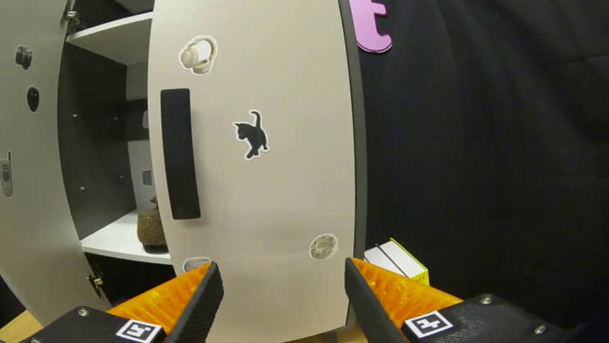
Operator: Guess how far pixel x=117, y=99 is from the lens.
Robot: The camera sees pixel x=117, y=99 at a depth of 54.7 cm.
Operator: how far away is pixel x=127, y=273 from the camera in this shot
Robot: The distance from the camera to pixel x=127, y=273 is 54.8 cm.
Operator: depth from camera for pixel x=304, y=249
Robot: Pixel x=304, y=249 appears at a camera distance of 37.8 cm.
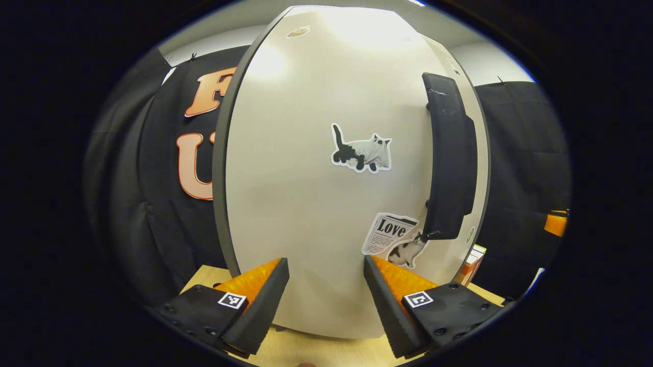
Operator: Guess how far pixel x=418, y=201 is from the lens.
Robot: The camera sees pixel x=418, y=201 at a depth of 14.0 cm.
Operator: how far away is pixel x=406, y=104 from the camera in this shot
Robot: The distance from the camera to pixel x=406, y=104 is 13.2 cm.
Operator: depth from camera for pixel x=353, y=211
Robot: Pixel x=353, y=211 appears at a camera distance of 14.8 cm.
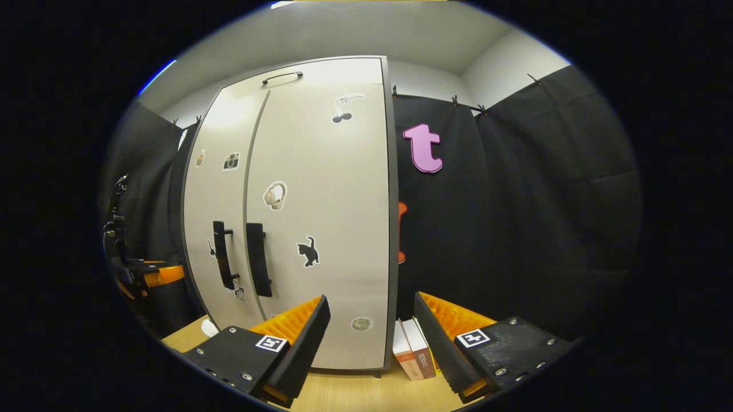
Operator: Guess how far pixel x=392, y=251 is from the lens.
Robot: The camera sees pixel x=392, y=251 at a depth of 34.3 cm.
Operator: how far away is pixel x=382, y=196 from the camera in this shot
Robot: The distance from the camera to pixel x=382, y=196 is 34.3 cm.
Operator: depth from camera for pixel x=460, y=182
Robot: Pixel x=460, y=182 appears at a camera distance of 87.4 cm.
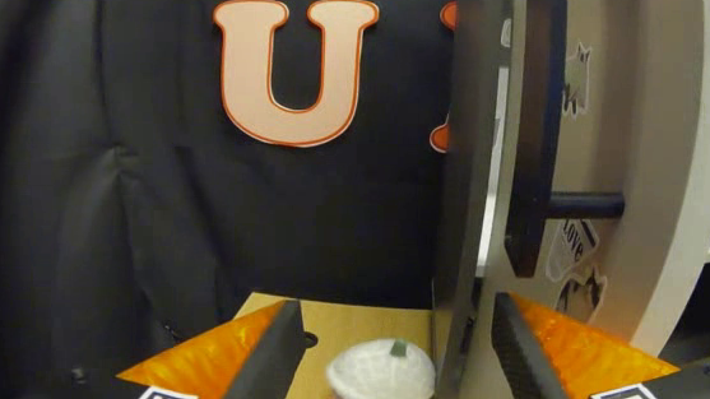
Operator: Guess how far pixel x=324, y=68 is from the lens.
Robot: The camera sees pixel x=324, y=68 at a depth of 74.0 cm.
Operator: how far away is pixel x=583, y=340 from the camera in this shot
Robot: The distance from the camera to pixel x=583, y=340 is 10.7 cm.
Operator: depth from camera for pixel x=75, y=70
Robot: Pixel x=75, y=70 appears at a camera distance of 68.9 cm.
